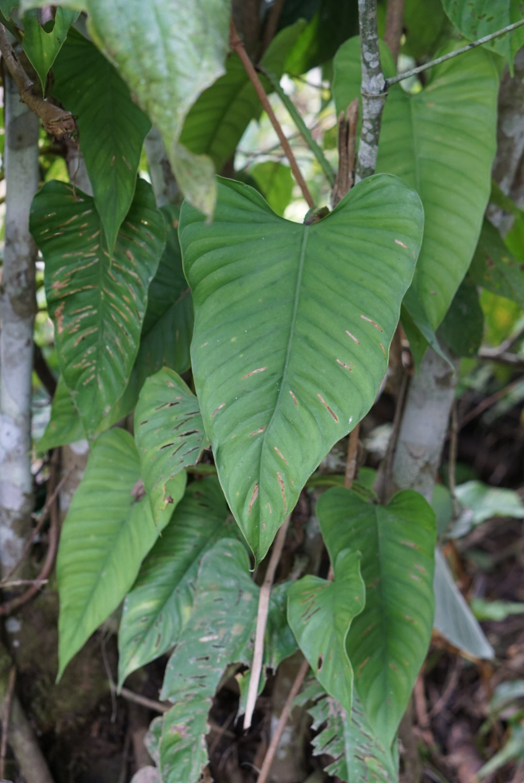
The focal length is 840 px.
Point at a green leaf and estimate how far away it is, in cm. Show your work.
Position in the image: (292, 332)
Edge pixels: (257, 557), (358, 185)
Apparent span = √((358 - 257)² + (557 - 185)²) = 385 px
True span ≈ 30.1 cm
Distance from the camera = focal length × true span / apparent span = 840 × 30.1 / 385 = 65.7 cm
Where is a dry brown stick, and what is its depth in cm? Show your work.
Position in the image: (263, 623)
Edge pixels: (244, 728), (288, 517)
Apparent span = √((288 - 244)² + (728 - 517)²) = 216 px
True span ≈ 20.8 cm
Distance from the camera = focal length × true span / apparent span = 840 × 20.8 / 216 = 80.9 cm
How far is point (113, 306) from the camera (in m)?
0.803
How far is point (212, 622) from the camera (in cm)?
83.6
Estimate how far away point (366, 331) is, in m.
0.649
